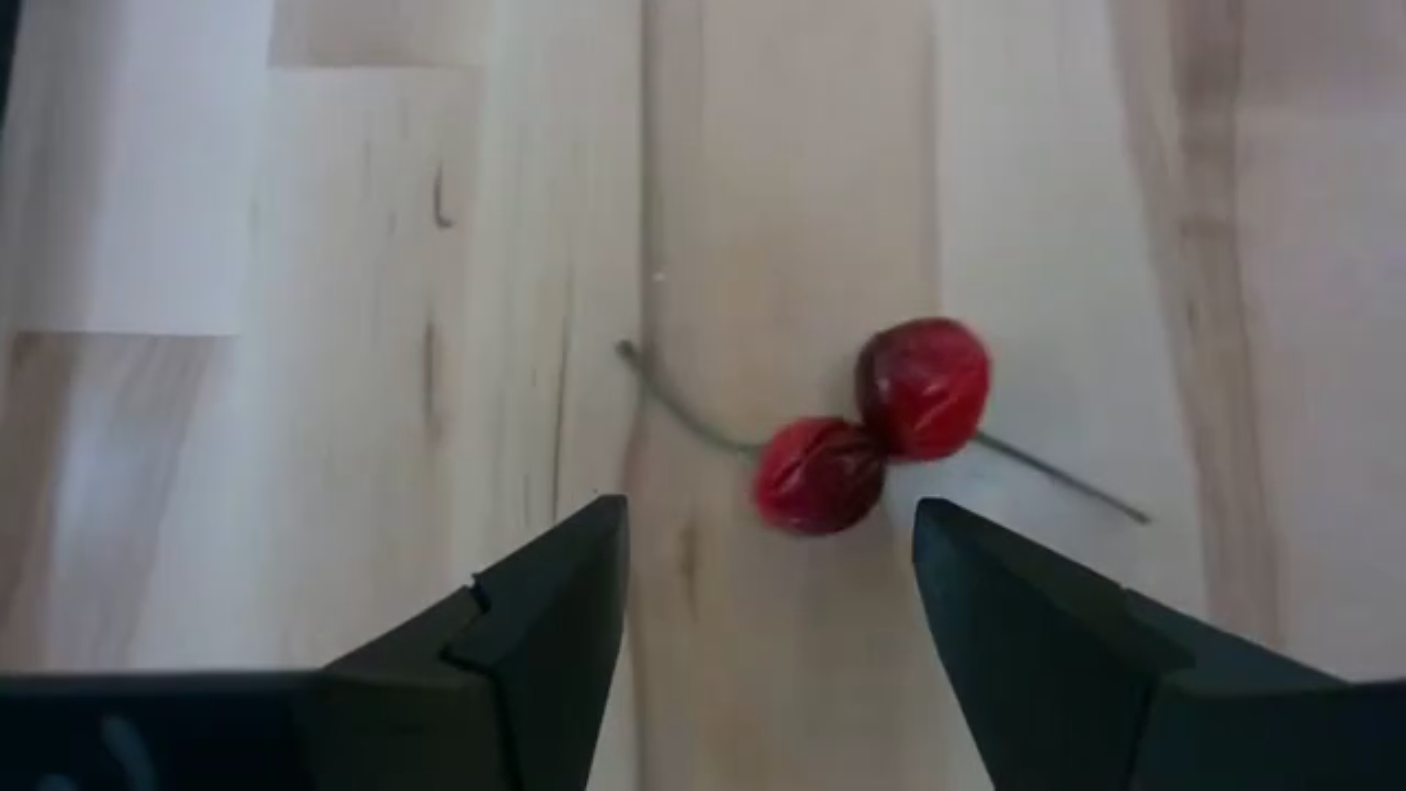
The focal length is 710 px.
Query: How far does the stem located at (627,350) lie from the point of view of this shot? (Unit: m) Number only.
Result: 0.131
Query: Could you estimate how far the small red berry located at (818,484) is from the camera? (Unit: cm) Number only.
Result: 11.3
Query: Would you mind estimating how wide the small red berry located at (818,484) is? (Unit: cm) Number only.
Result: 2.1
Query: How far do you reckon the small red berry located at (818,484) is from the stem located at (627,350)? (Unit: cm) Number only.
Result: 4.3
